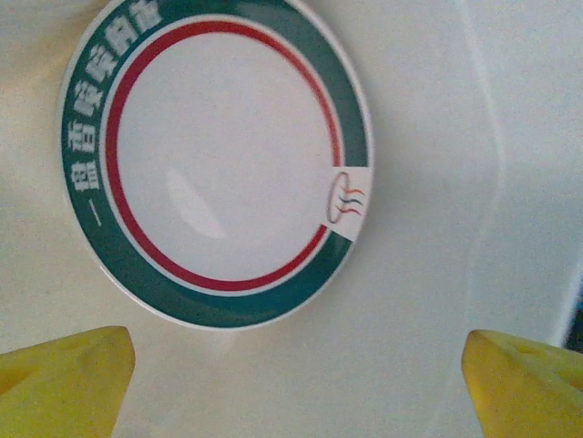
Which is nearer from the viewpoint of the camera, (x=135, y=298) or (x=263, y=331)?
(x=135, y=298)

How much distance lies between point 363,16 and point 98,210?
171mm

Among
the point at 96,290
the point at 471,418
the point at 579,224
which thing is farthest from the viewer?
the point at 96,290

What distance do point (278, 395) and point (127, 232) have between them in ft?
0.449

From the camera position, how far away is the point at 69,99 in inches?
5.22

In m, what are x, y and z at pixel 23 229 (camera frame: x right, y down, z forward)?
(-0.135, 0.006, 0.176)

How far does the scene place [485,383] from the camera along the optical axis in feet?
0.271

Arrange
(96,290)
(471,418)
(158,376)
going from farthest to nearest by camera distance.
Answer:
(158,376) → (96,290) → (471,418)

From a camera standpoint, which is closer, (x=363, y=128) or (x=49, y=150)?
(x=49, y=150)

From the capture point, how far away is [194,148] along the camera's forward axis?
184mm

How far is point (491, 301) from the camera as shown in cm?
17.6

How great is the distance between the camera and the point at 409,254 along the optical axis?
23.0cm

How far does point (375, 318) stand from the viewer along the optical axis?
21.5 centimetres

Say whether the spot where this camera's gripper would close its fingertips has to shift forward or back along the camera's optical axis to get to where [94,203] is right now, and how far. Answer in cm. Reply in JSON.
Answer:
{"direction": "forward", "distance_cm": 5.1}

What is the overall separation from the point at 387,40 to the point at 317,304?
0.559 ft

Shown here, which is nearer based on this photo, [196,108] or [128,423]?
[196,108]

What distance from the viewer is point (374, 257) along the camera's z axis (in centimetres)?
24.2

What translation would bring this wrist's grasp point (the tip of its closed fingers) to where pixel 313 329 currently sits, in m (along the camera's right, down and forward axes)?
(0.014, 0.041, 0.147)

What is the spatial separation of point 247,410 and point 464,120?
0.218m

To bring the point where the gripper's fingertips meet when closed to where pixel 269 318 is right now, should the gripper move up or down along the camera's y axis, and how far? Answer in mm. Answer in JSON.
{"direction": "down", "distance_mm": 23}

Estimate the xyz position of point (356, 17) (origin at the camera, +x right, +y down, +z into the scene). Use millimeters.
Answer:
(37, -114, 200)

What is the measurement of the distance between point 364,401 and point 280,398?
60 mm

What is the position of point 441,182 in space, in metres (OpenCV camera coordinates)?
(0.097, -0.023, 0.228)

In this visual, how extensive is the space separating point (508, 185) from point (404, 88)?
0.276 ft

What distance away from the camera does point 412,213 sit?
0.238 m

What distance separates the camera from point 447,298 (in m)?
0.192

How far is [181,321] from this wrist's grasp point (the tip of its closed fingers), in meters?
0.096
